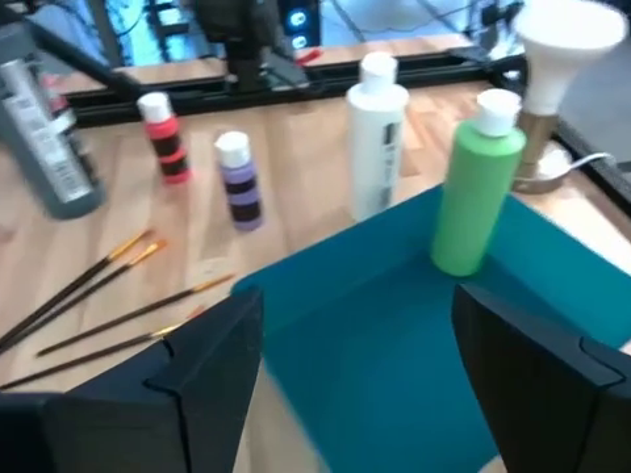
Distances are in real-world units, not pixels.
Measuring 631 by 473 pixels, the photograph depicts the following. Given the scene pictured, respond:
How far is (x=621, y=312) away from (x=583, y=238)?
122 millimetres

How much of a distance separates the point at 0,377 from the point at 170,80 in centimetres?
44.9

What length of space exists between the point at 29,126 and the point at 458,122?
0.483 m

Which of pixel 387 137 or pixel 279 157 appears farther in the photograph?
pixel 279 157

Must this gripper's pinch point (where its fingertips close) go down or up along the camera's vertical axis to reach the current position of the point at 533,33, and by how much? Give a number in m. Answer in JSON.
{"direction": "up", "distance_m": 0.199}

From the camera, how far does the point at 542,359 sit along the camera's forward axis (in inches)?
2.74

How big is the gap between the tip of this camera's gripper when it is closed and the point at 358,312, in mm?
263

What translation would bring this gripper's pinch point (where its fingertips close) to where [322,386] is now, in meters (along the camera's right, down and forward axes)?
(-0.008, 0.096, 0.214)

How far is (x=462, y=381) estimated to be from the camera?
32.1cm

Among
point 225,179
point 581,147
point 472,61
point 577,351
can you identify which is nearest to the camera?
point 577,351

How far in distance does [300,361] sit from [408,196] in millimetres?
225

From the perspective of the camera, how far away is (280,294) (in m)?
0.340

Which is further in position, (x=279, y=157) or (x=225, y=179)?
(x=279, y=157)

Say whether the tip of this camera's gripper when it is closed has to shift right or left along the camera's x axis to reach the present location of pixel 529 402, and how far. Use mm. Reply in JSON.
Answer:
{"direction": "right", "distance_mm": 24}

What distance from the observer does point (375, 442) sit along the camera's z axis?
29.3 cm

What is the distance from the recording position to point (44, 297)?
38.9 centimetres

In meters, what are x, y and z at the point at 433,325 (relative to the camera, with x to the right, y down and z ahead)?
(0.098, 0.074, 0.355)

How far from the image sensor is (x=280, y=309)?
13.74 inches

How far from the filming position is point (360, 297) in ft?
1.239

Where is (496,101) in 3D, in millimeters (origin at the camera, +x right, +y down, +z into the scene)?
(123, -92, 286)

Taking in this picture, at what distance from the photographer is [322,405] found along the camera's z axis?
31.2 cm

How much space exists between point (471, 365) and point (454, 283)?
30.1 centimetres

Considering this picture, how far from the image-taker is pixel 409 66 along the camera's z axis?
0.662 m

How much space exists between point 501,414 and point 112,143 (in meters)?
0.587

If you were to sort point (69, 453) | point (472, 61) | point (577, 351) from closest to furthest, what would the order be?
1. point (69, 453)
2. point (577, 351)
3. point (472, 61)

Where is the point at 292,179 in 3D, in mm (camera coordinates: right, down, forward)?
(-26, -66, 497)

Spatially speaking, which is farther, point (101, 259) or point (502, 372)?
point (101, 259)
